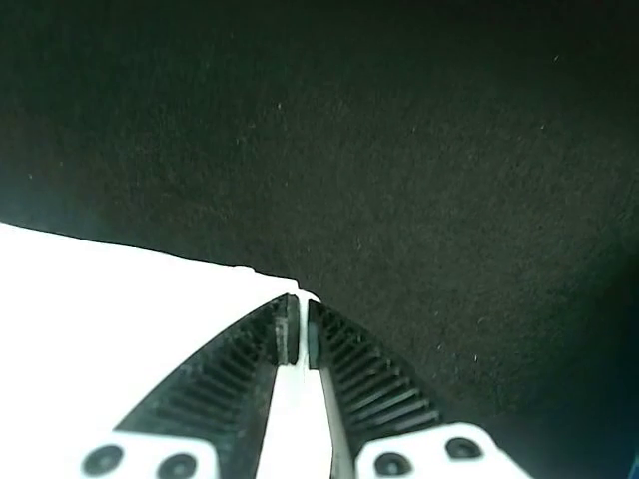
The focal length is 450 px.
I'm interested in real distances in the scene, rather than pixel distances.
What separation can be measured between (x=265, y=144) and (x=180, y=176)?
1.54 inches

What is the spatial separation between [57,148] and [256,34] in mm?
98

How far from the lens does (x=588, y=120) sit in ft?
0.650

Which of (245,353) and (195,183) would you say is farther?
(195,183)

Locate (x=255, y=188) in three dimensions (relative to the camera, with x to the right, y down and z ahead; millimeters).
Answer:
(-26, -19, 197)

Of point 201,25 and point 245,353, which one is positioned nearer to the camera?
point 245,353

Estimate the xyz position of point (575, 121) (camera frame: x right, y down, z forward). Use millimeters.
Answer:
(114, -48, 198)

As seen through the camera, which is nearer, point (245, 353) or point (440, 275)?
point (245, 353)

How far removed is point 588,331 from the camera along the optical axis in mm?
201

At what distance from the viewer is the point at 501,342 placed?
200 millimetres

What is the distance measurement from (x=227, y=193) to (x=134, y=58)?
6.9 cm

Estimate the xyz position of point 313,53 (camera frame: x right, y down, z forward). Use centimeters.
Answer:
(0.0, -7.7, 19.5)

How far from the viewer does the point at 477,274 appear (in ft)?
0.651

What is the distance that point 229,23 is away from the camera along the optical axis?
0.194 metres

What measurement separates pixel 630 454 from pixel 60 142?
0.940 feet

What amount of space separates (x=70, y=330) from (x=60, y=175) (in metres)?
0.067

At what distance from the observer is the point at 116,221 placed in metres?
0.196

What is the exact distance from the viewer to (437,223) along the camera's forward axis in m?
0.197

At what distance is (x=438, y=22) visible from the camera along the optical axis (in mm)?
196

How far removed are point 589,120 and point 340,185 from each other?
11.2 cm

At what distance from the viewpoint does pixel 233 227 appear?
0.197 m
